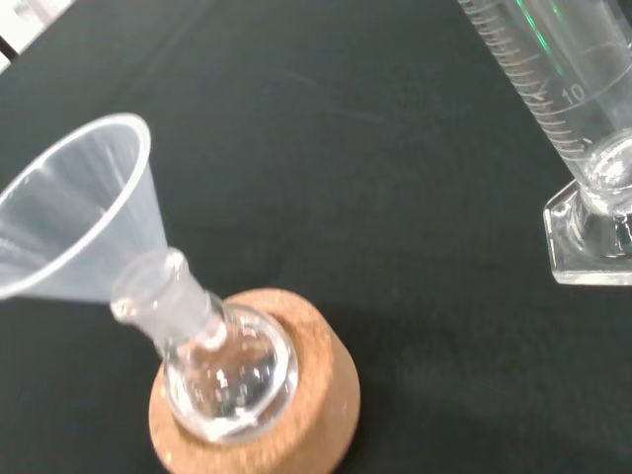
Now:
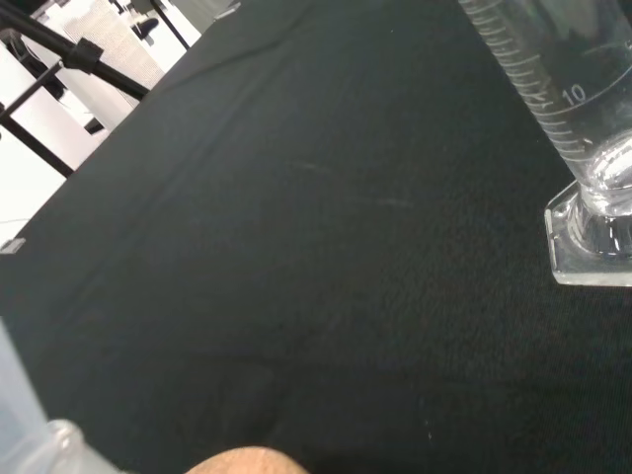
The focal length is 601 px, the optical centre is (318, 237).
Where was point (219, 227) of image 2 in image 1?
[204, 123]
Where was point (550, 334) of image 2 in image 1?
[490, 230]
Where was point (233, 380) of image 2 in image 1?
[231, 251]
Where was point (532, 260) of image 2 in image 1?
[482, 176]
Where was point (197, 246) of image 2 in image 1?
[182, 137]
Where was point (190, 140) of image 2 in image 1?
[162, 33]
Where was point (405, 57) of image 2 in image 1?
out of view
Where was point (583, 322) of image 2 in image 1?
[514, 223]
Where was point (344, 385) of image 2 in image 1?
[329, 259]
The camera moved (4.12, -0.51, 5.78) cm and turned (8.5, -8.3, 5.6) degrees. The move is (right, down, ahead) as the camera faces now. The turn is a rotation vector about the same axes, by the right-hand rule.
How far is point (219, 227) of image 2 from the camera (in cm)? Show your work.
Same point in image 1: (204, 123)
Lens distortion: small
With the camera's turn undone = (204, 123) rotated by (-8.5, 8.3, -5.6) degrees = (288, 222)
Disparity in x = 288 − 219 = 69 px
Pixels from centre = 288 − 318 = -30 px
Depth = (focal length × move right − pixels from centre × move ahead) ÷ disparity = (601 × 4.12 − (-30) × 5.78) ÷ 69 = (2476.12 − (-173.4)) ÷ 69 = 2649.52 ÷ 69 = 38.4 cm
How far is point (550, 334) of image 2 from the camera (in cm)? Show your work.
Same point in image 1: (490, 230)
Lens distortion: small
With the camera's turn undone = (490, 230) rotated by (-8.5, 8.3, -5.6) degrees = (594, 299)
Disparity in x = 594 − 550 = 44 px
Pixels from centre = 594 − 318 = 276 px
Depth = (focal length × move right − pixels from centre × move ahead) ÷ disparity = (601 × 4.12 − 276 × 5.78) ÷ 44 = (2476.12 − 1595.28) ÷ 44 = 880.84 ÷ 44 = 20.0 cm
